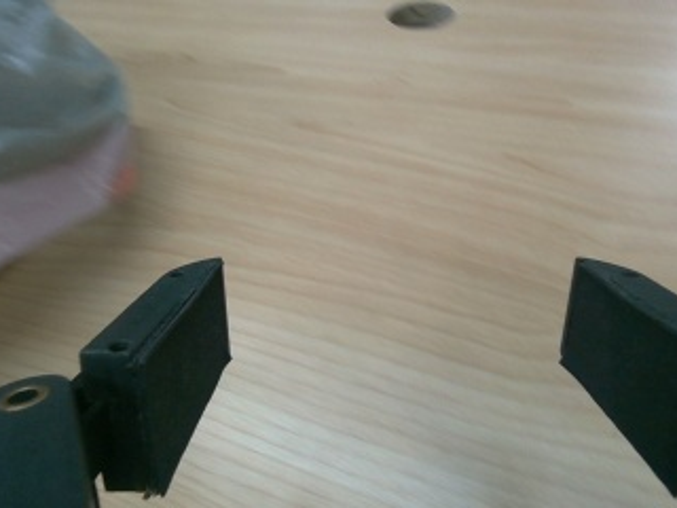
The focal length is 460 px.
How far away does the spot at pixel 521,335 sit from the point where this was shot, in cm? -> I'd say 16.3cm.
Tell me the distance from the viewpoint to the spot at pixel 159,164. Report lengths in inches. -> Estimated at 9.9in.
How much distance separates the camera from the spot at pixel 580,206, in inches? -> Roughly 7.9in.
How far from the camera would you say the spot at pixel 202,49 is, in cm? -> That's 33.4cm.
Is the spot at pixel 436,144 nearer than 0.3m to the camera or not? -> yes
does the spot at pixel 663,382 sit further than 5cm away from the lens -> yes
